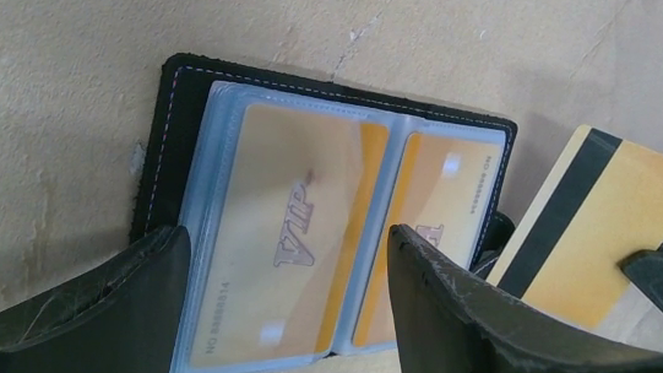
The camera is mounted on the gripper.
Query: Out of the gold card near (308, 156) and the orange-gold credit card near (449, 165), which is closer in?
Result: The gold card sits closer.
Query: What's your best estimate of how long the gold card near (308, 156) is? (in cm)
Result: Estimated 8.7 centimetres.
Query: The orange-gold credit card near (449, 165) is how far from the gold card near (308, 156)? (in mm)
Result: Close to 64 millimetres.
